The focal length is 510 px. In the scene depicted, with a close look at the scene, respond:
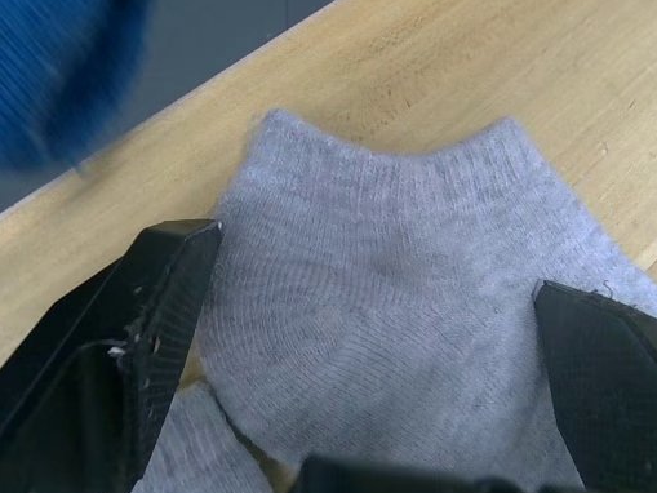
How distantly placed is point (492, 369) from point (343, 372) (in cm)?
2.9

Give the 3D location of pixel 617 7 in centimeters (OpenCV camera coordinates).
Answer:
(8.6, -7.1, 14.5)

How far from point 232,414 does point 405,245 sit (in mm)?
47

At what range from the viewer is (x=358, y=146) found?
4.56 inches

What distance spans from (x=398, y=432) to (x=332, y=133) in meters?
0.070

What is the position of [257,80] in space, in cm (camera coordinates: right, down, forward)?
(-1.8, -4.1, 12.8)

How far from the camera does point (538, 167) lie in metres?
0.121

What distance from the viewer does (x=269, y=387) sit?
93mm

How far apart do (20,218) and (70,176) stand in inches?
0.56

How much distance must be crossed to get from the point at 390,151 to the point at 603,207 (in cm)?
5.6

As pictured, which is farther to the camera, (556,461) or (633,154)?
(633,154)

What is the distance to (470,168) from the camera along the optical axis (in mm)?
117

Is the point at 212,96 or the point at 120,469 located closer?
the point at 120,469

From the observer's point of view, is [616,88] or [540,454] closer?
[540,454]

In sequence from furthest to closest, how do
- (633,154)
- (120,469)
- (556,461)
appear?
(633,154), (556,461), (120,469)

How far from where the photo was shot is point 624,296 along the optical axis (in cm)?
11.0

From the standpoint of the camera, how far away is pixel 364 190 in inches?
4.39

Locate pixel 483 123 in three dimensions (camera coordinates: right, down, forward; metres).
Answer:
(0.040, -0.032, 0.130)

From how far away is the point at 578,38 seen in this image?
0.465 feet

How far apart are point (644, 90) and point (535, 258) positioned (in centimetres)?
7.0

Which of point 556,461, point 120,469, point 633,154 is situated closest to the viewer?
point 120,469

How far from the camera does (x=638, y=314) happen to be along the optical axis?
0.079 m

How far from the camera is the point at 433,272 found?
0.336ft
